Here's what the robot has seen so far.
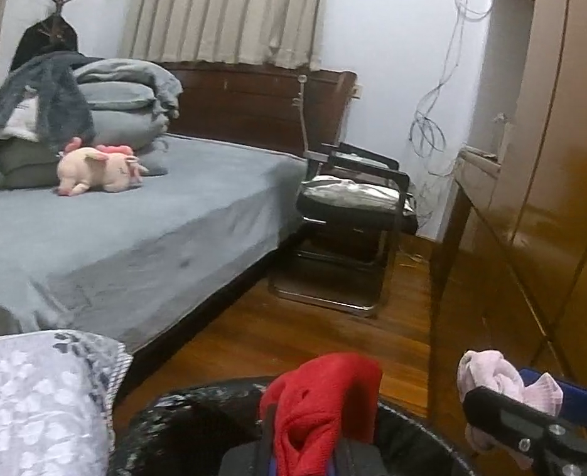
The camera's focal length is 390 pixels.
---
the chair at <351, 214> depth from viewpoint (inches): 57.9
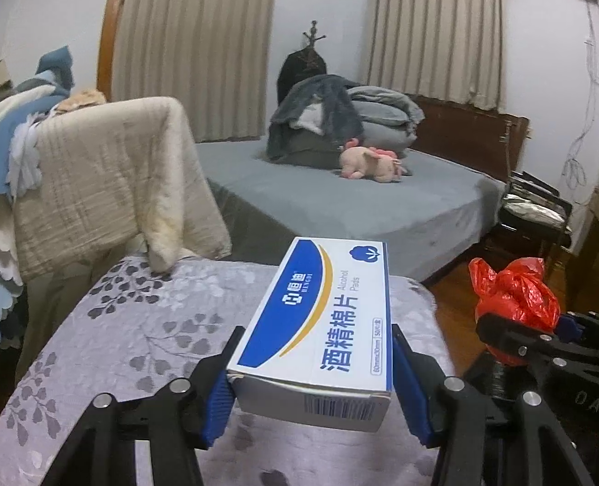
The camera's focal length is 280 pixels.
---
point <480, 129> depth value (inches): 73.7
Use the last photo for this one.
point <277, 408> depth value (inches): 3.4
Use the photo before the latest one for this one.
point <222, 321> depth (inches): 54.3
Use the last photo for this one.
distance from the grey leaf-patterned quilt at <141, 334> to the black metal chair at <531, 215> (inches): 64.9
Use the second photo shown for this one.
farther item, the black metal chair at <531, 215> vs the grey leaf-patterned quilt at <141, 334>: black metal chair
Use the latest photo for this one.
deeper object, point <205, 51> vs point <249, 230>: point <205, 51>
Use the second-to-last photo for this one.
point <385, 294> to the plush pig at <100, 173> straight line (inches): 49.5
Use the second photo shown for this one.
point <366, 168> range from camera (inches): 49.1
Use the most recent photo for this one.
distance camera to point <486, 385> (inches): 9.5
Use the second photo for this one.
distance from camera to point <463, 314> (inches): 44.4
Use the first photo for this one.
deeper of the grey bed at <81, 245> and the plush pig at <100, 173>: plush pig
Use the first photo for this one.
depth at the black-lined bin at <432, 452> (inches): 12.7
